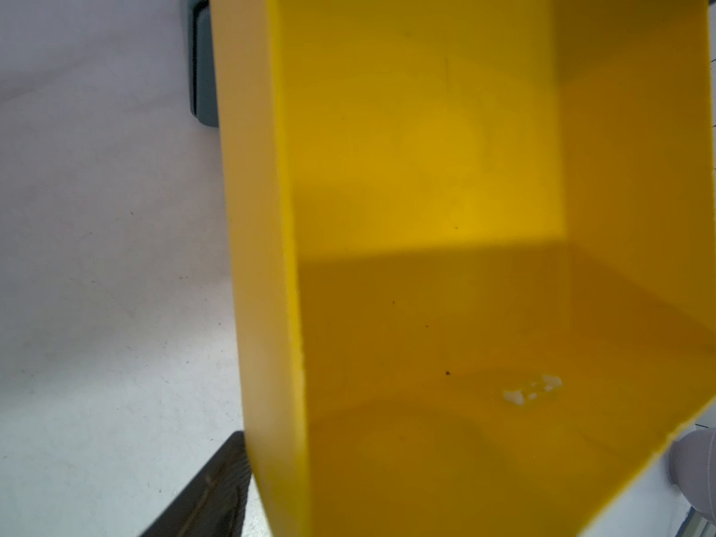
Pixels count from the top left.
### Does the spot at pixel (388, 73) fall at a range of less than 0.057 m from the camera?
No

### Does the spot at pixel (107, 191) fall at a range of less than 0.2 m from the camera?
Yes

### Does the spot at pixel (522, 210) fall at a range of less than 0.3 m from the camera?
Yes

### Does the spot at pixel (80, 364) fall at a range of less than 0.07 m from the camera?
No

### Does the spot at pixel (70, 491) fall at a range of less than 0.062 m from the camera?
No

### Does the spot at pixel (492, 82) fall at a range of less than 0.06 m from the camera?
No

